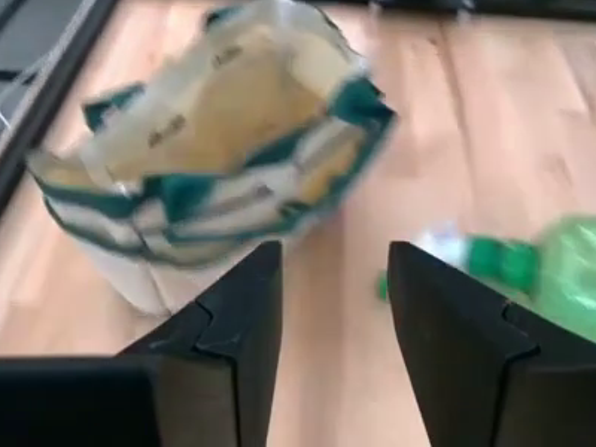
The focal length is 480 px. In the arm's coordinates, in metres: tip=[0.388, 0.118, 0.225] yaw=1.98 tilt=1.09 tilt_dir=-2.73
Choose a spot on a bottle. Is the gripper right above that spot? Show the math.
Bottle: pixel (586, 276)
Where the gripper would land: below the picture
Error right in the picture ≈ 0.172 m
Error up in the picture ≈ 0.101 m
Picture right, in the arm's axes = (cos(yaw), sin(yaw)) = (cos(1.98), sin(1.98)) = (-0.398, 0.917)
Picture up, in the arm's axes = (-sin(yaw), cos(yaw)) = (-0.917, -0.398)
Move = error right · picture right + error up · picture up = 0.172 · (-0.398, 0.917) + 0.101 · (-0.917, -0.398) = (-0.161, 0.118) m
New position = tip + move = (0.388, 0.118) + (-0.161, 0.118) = (0.227, 0.236) m
Length of the move = √((-0.161)² + 0.118²) = 0.200 m
Lined up (within 0.02 m)? 0.200 ≥ 0.02, so no
